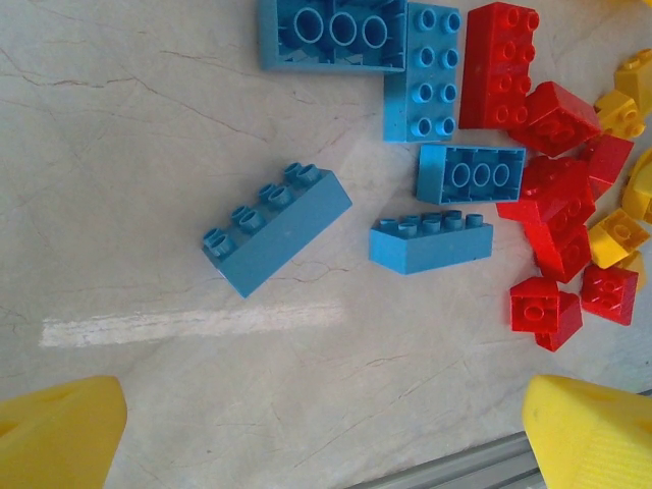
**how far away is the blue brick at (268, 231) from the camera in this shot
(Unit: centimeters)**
Approximately 16.4cm

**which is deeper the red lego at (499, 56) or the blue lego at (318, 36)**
The red lego

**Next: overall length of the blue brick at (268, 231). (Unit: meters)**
Approximately 0.062m

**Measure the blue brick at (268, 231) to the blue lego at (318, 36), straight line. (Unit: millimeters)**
Approximately 83mm

